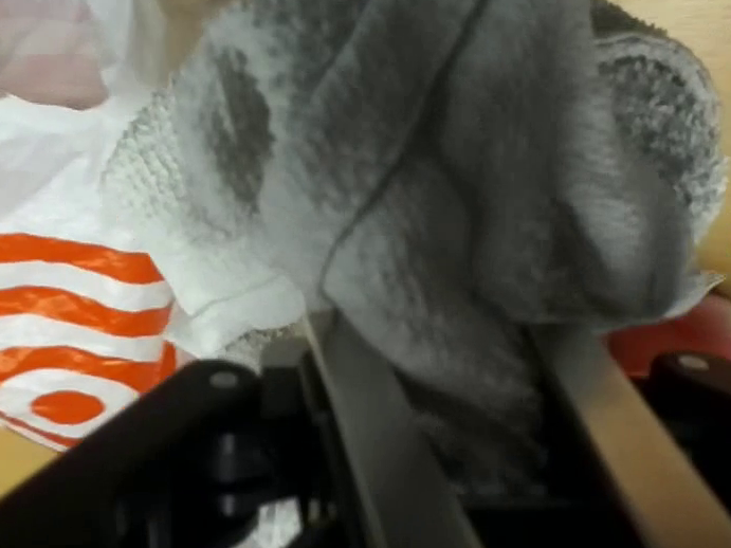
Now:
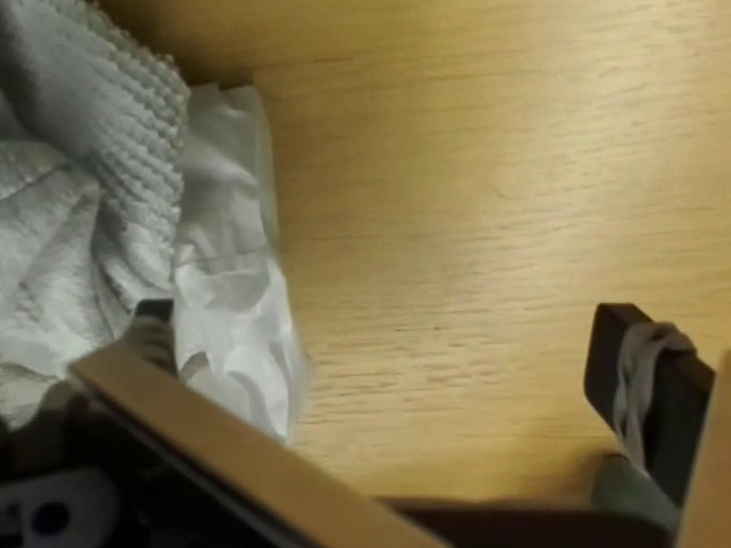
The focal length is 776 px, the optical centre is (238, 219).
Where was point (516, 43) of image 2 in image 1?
hidden
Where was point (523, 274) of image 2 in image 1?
hidden
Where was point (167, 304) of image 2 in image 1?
on the gripper
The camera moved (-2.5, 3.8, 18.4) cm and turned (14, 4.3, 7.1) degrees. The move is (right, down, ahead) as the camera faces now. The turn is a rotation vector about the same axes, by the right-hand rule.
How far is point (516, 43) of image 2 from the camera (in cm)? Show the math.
Match in image 1: hidden, so can't triangulate
Depth ≈ 23.0 cm
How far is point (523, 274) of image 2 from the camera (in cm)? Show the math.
Match in image 1: hidden, so can't triangulate
Depth ≈ 26.1 cm
